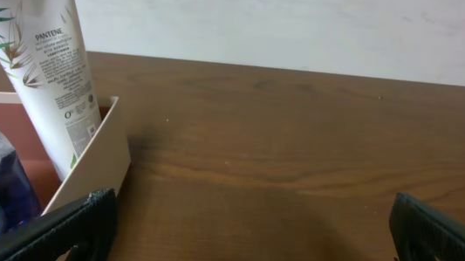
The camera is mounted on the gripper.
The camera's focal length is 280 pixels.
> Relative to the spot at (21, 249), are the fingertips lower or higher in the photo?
higher
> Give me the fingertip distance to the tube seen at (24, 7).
8.6 in
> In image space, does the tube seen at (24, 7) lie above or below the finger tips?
above
